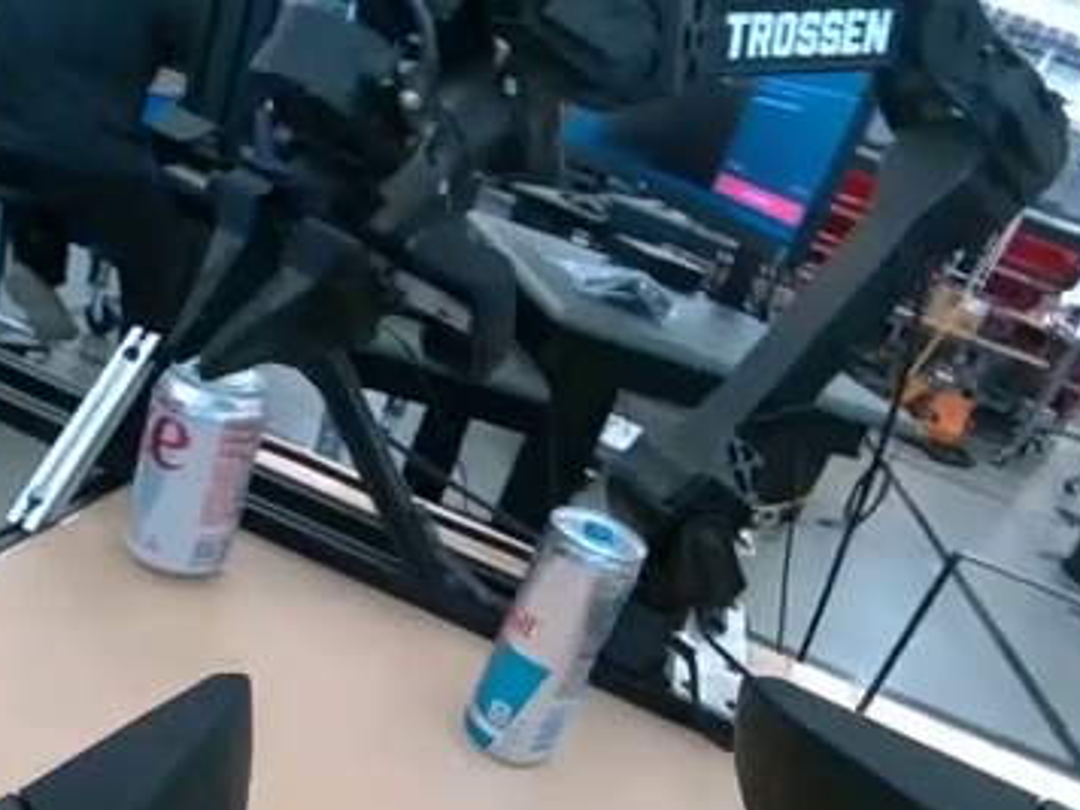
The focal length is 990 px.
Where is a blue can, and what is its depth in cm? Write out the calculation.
Position in the image: (553, 632)
Edge pixels: (497, 760), (607, 517)
Apparent size = sqrt((607 - 497)^2 + (760 - 517)^2) = 267 px
Real size ≈ 14.8 cm
Depth = focal length * real size / apparent size = 990 * 14.8 / 267 = 54.9 cm
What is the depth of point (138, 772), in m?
0.08
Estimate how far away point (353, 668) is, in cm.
59.8
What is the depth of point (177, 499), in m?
0.59
